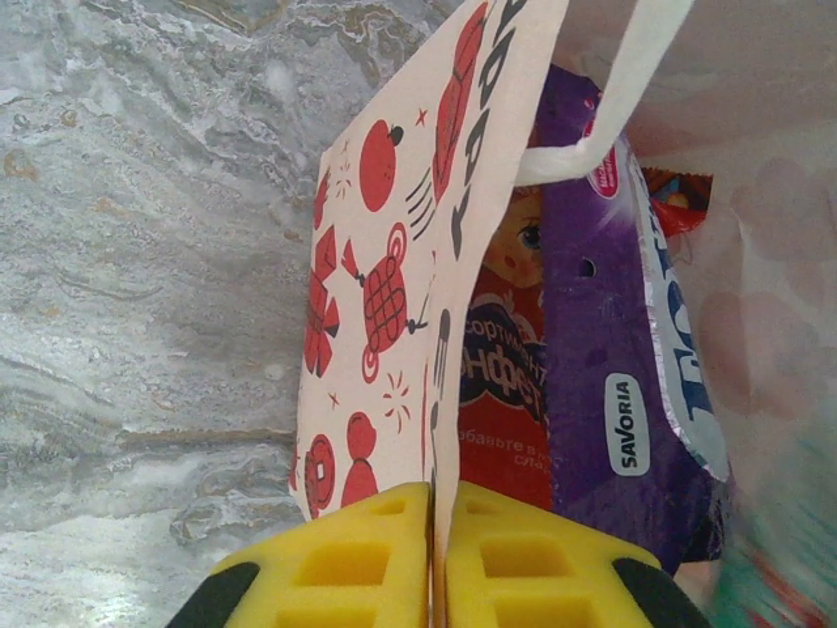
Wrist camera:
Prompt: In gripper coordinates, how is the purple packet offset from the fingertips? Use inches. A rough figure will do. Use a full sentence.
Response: For the tool tip to get to the purple packet, move it 2 inches to the right, 1 inch up and 3 inches forward.

